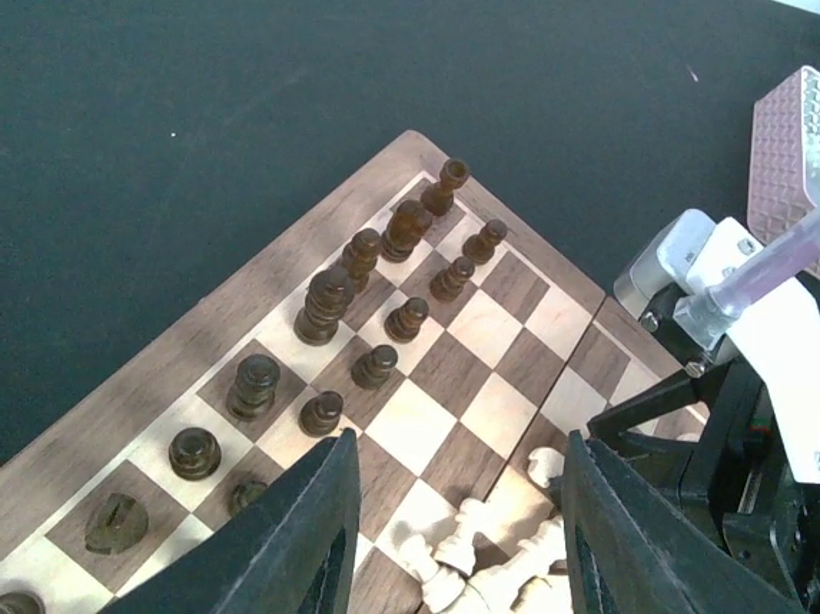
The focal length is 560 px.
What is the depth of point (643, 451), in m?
0.243
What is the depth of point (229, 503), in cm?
19.9
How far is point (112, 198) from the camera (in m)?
0.254
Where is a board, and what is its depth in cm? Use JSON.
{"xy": [510, 364], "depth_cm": 27.0}
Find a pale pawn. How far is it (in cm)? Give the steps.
Position in the image: (455, 550)
Endpoints: (451, 566), (483, 502)
Apparent size = √((483 - 451)² + (566 - 502)²) = 72 px
True size ≈ 2.7 cm
Depth = focal length · true size / apparent size = 560 · 2.7 / 72 = 21.0 cm
